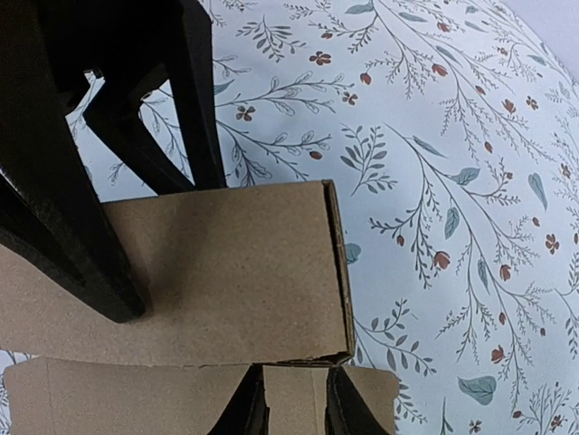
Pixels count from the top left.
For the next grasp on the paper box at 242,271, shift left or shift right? Left
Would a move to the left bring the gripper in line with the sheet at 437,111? No
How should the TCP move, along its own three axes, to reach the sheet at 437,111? Right: 4.4in / up: 2.8in / forward: 6.4in
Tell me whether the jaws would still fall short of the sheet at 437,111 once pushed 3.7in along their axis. Yes
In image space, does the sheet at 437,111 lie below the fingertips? No
